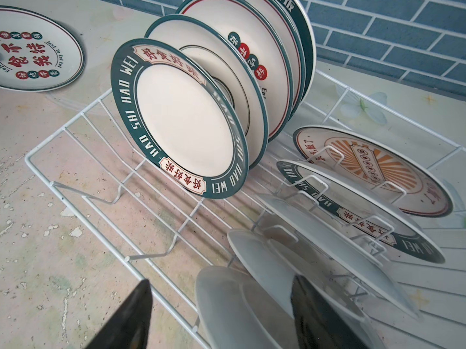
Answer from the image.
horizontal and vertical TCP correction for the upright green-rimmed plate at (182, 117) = left 42 mm, up 12 mm
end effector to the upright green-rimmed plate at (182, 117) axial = 205 mm
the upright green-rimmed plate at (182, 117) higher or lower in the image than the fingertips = higher
